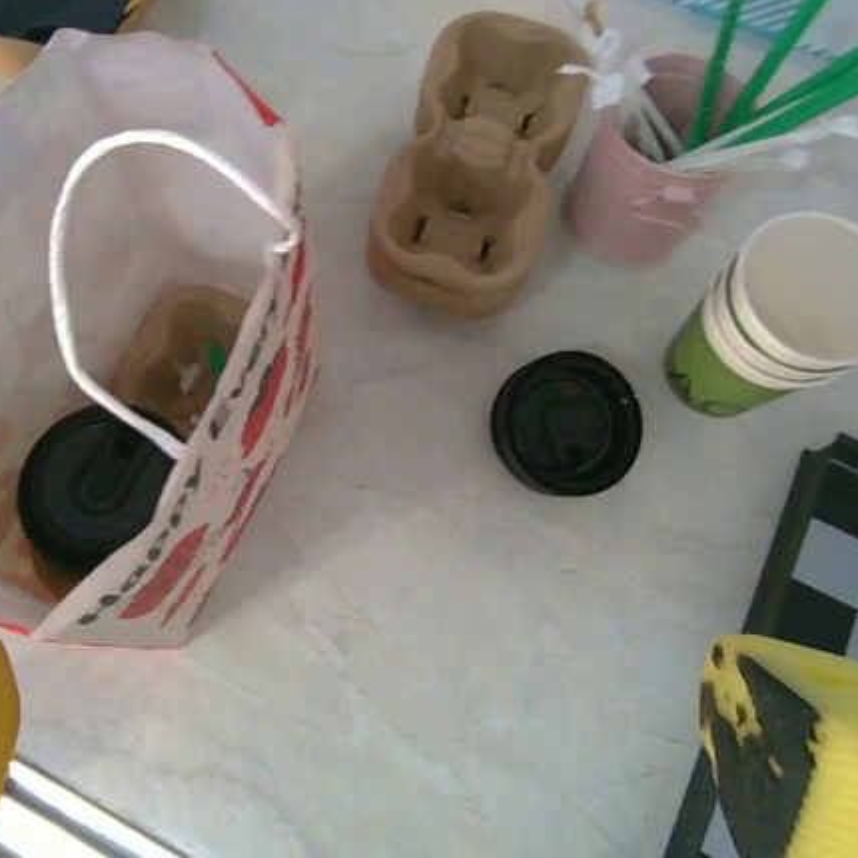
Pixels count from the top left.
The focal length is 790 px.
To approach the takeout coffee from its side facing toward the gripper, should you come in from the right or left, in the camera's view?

right

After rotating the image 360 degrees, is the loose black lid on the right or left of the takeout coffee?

right

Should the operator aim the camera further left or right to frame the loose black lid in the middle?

right

